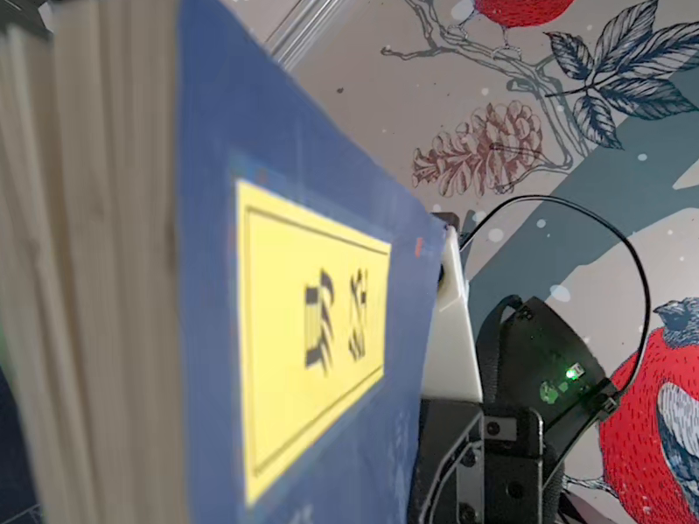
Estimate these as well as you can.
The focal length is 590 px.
1. What distance separates point column 270, row 141 from point column 371, row 87 in metres?
As the crow flies, point column 270, row 141 to point column 371, row 87 is 0.825 m.
2. Which of point column 270, row 141 and point column 364, row 171 is at the greater distance from the camera?
Of the pair point column 270, row 141 and point column 364, row 171, the one farther out is point column 364, row 171.
3. Next, the distance between point column 622, row 100 and point column 564, row 30. Measure in metres.
Point column 564, row 30 lies at a distance from point column 622, row 100 of about 0.111 m.
4. Let me know the depth of point column 616, row 499. Measure in metres.
Point column 616, row 499 has a depth from the camera of 0.760 m.
5. how far is point column 364, row 171 from point column 616, row 499 in real life
Measure in metres.
Between point column 616, row 499 and point column 364, row 171, the distance is 0.781 m.
